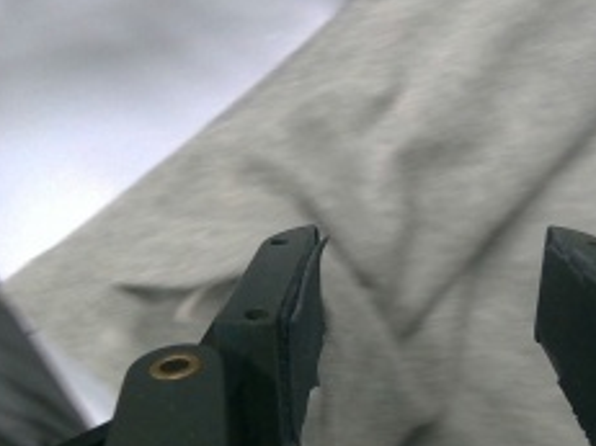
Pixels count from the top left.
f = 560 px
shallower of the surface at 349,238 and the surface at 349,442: The surface at 349,442
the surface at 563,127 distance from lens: 17.2cm
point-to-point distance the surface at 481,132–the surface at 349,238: 5.5cm
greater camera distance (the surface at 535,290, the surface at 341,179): The surface at 341,179
